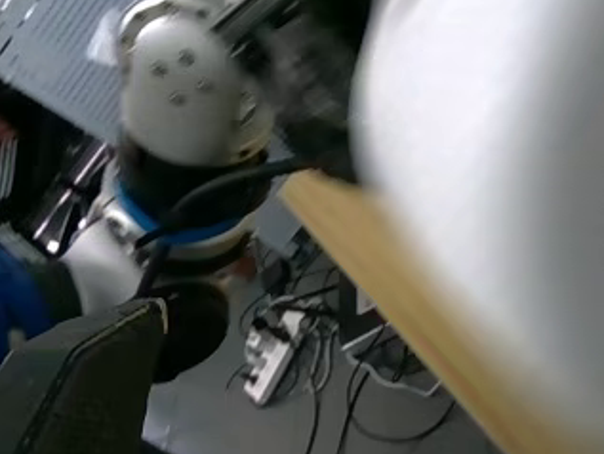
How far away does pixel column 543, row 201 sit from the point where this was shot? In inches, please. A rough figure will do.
It's 3in away.
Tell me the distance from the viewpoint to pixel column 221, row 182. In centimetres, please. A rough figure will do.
It's 31cm away.
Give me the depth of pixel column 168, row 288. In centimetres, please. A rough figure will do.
Roughly 35cm from the viewpoint.
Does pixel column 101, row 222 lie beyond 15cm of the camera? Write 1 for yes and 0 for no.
1
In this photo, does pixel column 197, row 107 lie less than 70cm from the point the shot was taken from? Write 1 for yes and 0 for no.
1
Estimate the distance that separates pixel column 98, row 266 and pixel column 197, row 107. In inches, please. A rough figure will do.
I'd say 4in.
